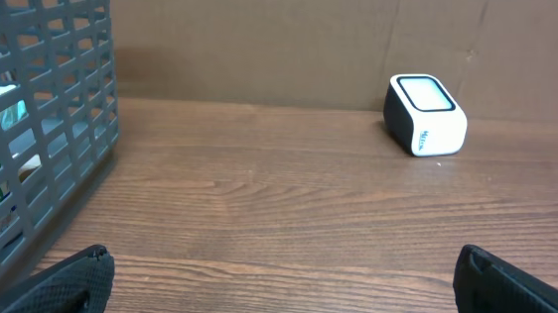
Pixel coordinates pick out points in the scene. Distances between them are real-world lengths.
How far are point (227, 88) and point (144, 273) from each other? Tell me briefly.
Looks like 41.1 cm.
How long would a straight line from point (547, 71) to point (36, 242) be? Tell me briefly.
Best guess: 78.9 cm.
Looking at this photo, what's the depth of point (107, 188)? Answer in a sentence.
Its depth is about 38.5 cm.
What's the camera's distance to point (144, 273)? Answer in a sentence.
I'd say 28.6 cm.
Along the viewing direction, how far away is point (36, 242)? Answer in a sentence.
I'd estimate 27.8 cm.
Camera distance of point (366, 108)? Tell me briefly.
Looks like 62.7 cm.
